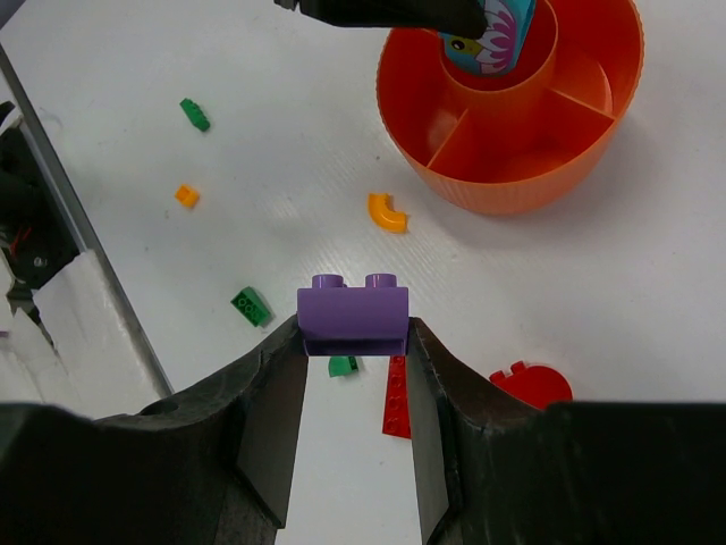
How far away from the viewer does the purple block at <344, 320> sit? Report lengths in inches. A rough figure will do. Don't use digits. Five inches.
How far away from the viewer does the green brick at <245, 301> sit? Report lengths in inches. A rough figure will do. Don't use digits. Fifteen inches.
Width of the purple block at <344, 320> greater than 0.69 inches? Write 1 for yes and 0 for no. 1
